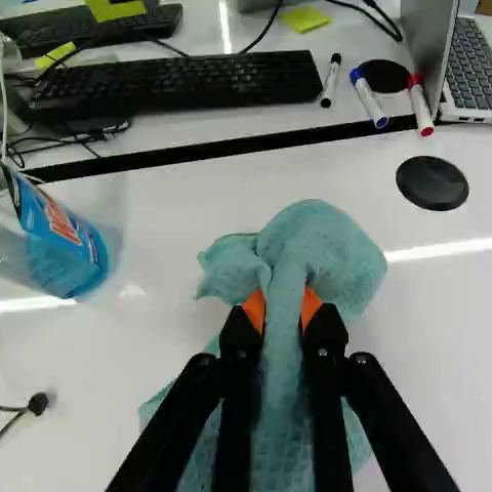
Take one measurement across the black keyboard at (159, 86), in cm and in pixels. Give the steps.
Actual span ≈ 42.3 cm
Edges: (30, 96), (318, 74)
Span in pixels = √((318 − 30)² + (96 − 74)²) = 289 px
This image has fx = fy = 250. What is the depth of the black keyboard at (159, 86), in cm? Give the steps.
Depth = focal length × actual span ÷ span in pixels = 250 × 42.3 ÷ 289 = 36.6 cm
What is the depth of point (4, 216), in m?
0.171
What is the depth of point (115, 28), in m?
0.448
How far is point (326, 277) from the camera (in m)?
0.170
